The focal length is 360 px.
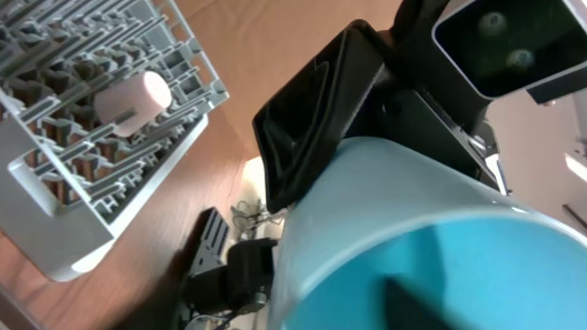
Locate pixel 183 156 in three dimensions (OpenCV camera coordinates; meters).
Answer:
(-0.216, -0.017, 0.703)

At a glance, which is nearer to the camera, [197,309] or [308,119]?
[308,119]

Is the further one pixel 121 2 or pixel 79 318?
pixel 121 2

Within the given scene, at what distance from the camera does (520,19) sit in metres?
0.138

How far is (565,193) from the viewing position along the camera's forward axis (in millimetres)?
3972

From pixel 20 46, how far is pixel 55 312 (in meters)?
0.314

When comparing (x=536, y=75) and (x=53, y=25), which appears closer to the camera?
(x=536, y=75)

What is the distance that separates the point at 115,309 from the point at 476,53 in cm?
45.5

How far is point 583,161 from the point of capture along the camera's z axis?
12.057ft

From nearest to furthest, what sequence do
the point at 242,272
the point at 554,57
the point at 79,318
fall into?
the point at 554,57, the point at 79,318, the point at 242,272

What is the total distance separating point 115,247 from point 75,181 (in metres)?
0.170

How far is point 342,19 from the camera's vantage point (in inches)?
33.40

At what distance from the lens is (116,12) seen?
24.00 inches

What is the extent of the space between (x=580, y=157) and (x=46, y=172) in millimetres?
4605

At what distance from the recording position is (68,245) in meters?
0.344

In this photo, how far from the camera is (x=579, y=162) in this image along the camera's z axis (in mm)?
3676

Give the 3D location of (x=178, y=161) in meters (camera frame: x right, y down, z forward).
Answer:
(-0.219, -0.006, 0.679)

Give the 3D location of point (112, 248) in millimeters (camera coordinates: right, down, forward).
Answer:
(-234, 108, 455)

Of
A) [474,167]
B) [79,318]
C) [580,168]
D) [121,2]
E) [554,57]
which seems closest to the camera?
[554,57]

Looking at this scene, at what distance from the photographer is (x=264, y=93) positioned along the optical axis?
950mm

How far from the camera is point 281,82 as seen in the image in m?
0.932

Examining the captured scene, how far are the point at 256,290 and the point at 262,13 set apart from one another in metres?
0.658

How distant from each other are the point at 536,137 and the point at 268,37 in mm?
3770
